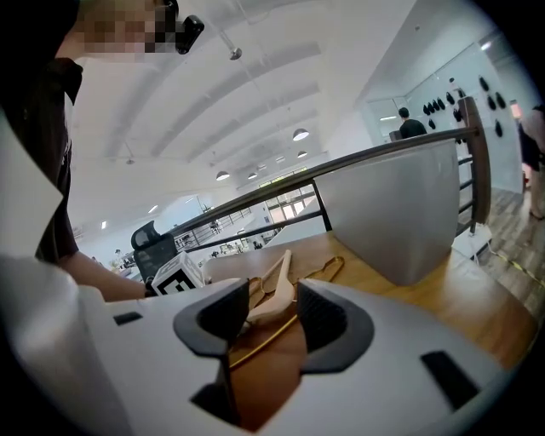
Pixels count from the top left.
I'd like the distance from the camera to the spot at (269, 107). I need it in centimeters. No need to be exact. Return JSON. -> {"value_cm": 341}
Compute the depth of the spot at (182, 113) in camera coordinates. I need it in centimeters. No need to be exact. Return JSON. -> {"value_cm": 235}
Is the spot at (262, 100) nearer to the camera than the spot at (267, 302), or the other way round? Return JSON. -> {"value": "spot at (267, 302)"}
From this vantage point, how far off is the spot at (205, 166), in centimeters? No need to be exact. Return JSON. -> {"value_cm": 542}
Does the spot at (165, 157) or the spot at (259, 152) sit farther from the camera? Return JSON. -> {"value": "spot at (259, 152)"}
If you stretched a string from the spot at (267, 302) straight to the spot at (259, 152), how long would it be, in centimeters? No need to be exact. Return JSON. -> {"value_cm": 644}
